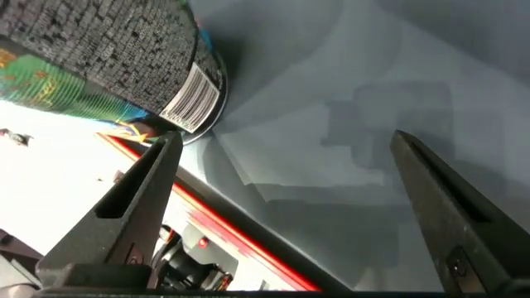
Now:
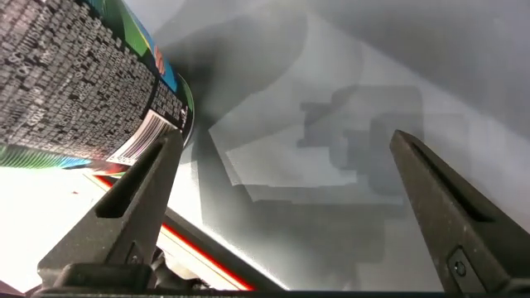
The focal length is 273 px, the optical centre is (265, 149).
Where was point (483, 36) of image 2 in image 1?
out of view
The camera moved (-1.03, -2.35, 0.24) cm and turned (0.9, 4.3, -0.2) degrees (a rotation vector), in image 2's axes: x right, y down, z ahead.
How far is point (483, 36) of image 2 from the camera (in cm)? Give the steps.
In image 1: out of view, so can't triangulate
Estimated depth ≈ 16.0 cm
